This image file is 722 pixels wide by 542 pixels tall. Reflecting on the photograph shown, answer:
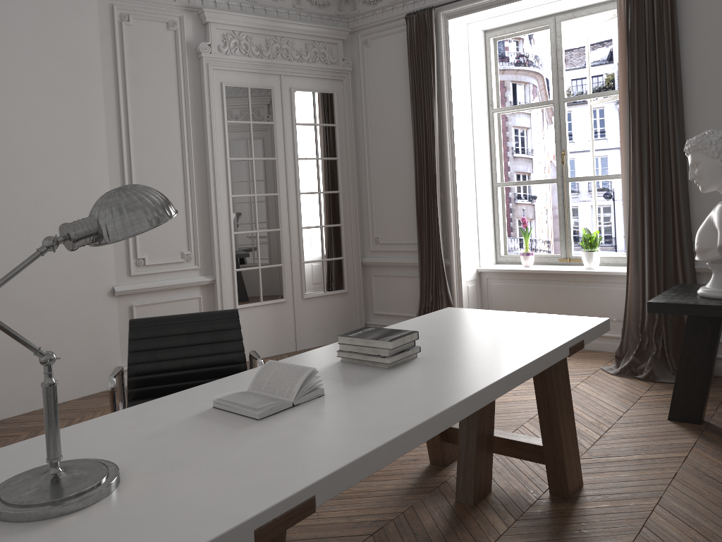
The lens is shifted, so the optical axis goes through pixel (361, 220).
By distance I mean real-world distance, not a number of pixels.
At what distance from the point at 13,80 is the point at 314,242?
9.44 feet

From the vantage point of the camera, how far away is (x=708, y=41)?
440cm

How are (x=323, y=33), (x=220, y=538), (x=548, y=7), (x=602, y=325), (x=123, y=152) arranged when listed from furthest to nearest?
1. (x=323, y=33)
2. (x=548, y=7)
3. (x=123, y=152)
4. (x=602, y=325)
5. (x=220, y=538)

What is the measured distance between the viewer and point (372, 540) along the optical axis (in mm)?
2527

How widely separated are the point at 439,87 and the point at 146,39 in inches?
102

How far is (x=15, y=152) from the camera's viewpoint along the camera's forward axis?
4.48 metres

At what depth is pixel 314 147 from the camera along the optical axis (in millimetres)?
6105

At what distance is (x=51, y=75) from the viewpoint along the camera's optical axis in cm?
470

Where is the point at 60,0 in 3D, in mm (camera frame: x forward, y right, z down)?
(4774, -2298, -1684)

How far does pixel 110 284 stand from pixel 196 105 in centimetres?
169

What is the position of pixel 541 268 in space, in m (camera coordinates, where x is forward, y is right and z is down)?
(5.68, 1.64, 0.44)

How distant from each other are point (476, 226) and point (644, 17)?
7.60 feet

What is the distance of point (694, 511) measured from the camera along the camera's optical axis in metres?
2.62

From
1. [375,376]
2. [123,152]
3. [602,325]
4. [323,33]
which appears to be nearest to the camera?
[375,376]

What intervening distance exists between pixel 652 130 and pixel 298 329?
11.5 feet

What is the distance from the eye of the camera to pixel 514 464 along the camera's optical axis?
318cm

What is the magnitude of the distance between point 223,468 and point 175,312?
13.2 ft

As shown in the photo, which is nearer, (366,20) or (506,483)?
(506,483)

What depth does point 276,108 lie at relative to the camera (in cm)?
587

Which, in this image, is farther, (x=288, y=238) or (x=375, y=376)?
(x=288, y=238)

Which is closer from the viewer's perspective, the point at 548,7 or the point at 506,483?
the point at 506,483

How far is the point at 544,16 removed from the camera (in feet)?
19.1

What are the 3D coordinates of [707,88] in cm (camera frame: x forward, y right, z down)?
(442, 246, -93)
